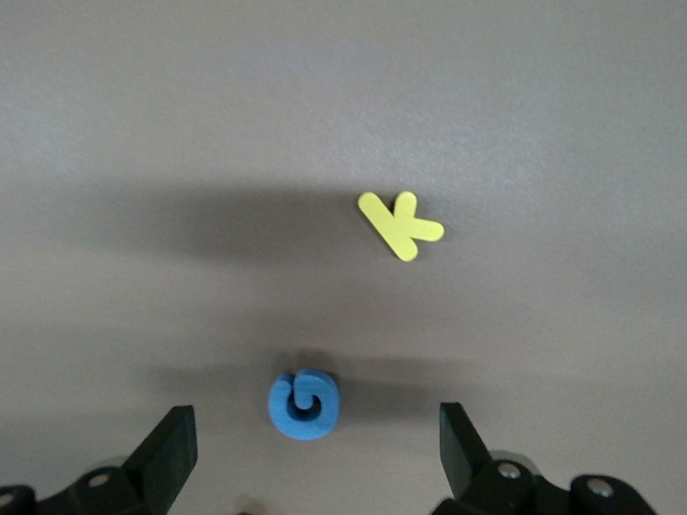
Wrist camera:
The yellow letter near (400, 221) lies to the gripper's right.
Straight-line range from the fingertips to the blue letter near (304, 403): 0.023 m.
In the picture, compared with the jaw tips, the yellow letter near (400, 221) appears higher.
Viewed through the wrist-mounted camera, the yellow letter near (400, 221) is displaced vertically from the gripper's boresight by 0.074 m up.
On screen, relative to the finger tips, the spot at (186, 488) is lower.
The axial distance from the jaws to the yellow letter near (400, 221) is 0.017 m.
